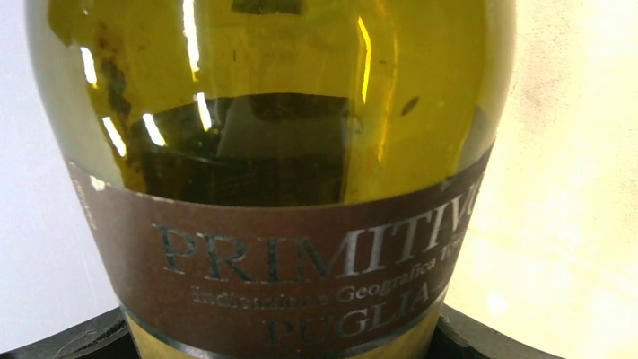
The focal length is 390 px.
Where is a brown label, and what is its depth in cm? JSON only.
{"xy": [259, 286], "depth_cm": 5.3}
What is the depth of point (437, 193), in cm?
5.5
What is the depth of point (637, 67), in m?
0.185
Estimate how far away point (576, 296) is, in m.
0.233
